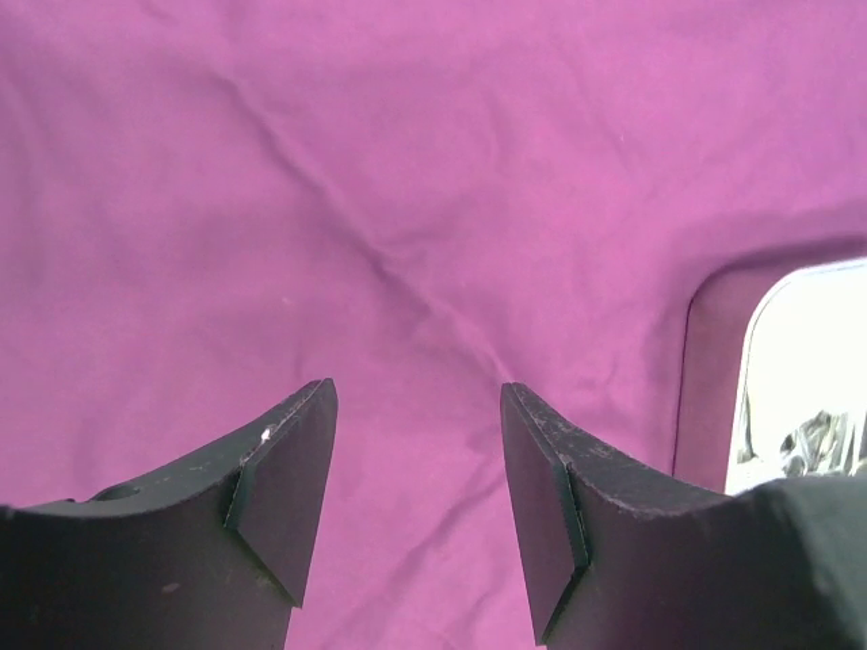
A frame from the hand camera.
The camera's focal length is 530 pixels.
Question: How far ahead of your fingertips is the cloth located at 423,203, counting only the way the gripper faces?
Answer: approximately 9.4 centimeters

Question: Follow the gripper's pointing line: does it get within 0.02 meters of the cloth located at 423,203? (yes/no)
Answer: yes

